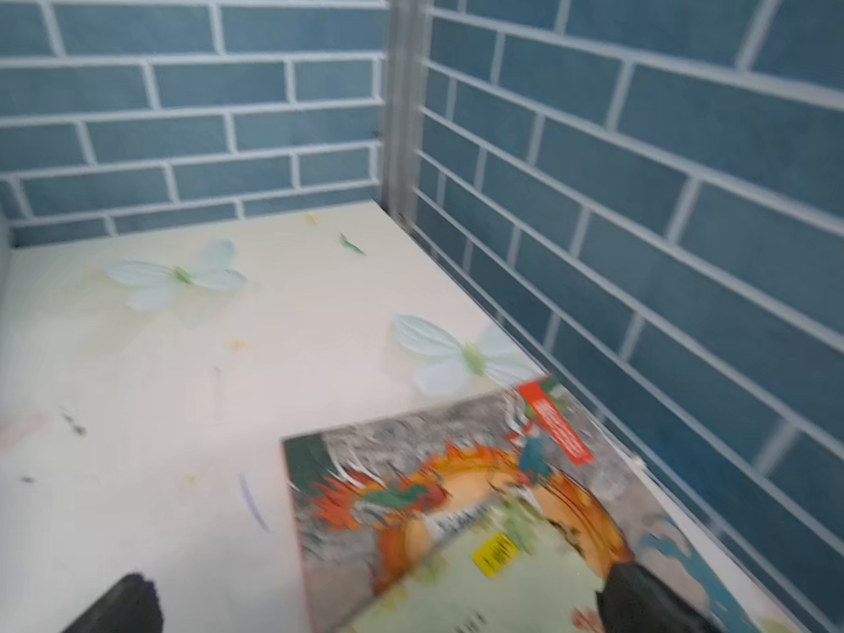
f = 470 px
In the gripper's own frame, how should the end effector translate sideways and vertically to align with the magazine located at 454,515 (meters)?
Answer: Shift 0.041 meters to the right and 0.095 meters down.
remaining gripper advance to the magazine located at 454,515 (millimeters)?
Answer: Approximately 103 millimeters.
